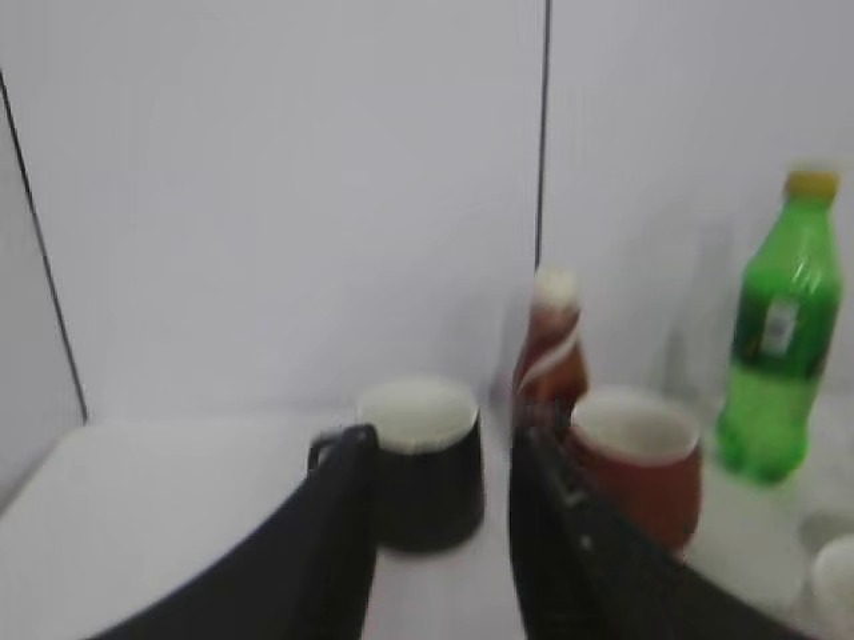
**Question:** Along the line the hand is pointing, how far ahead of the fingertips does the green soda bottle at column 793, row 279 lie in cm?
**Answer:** Approx. 31.2 centimetres.

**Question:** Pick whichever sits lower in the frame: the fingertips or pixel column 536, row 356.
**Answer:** The fingertips.

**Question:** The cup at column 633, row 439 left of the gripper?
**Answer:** No.

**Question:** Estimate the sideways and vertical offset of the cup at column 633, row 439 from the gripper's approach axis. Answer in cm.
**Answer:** Right: 13.5 centimetres, down: 17.7 centimetres.

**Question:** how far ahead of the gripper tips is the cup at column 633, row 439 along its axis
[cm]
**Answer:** Approx. 28.2 centimetres.

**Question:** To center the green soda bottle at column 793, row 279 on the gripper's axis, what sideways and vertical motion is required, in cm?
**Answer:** Right: 23.7 centimetres, down: 7.3 centimetres.

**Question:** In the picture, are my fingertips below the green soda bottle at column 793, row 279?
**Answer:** Yes.

